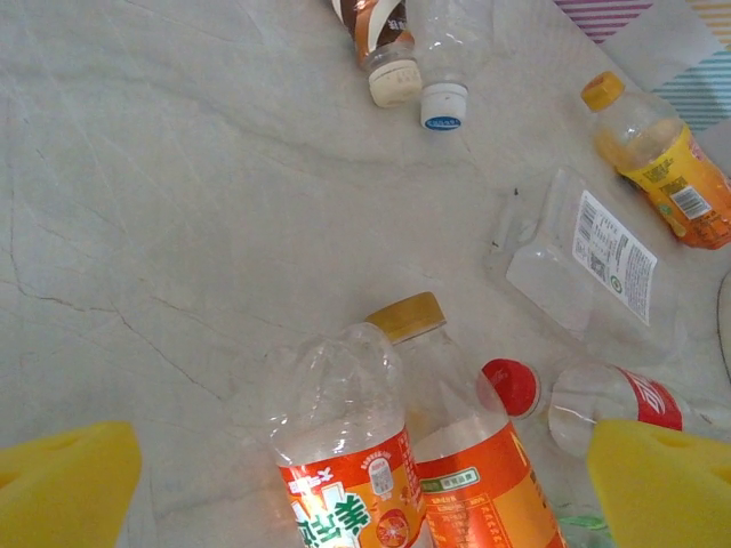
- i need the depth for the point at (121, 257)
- about 7.8 in
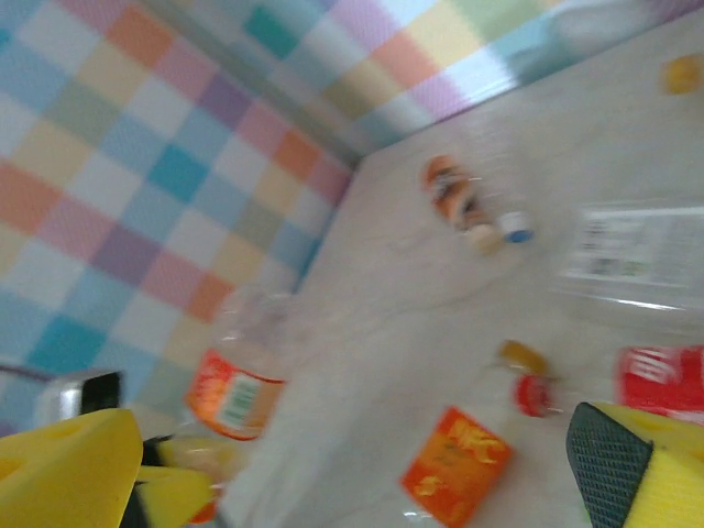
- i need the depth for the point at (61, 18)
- about 27.6 in
